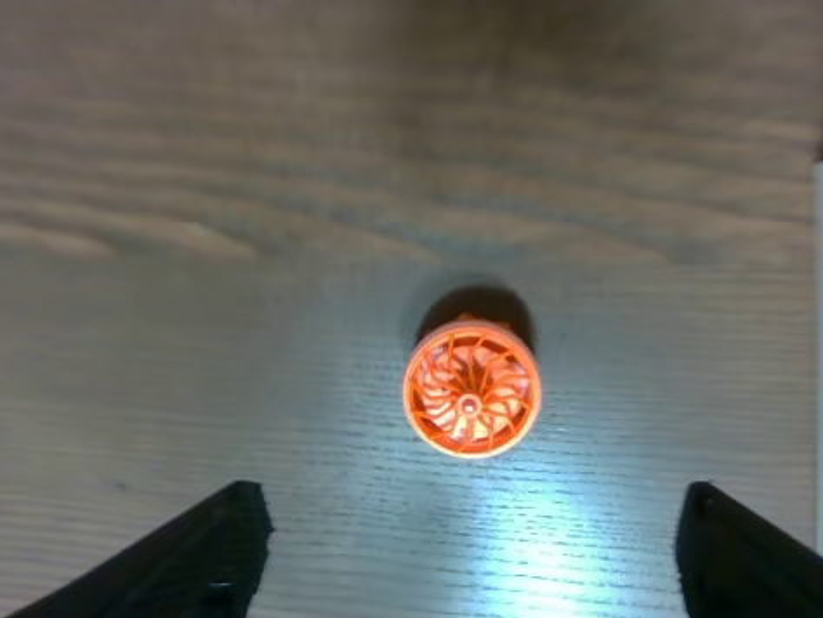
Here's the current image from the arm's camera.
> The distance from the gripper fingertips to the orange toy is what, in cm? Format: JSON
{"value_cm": 10.8}
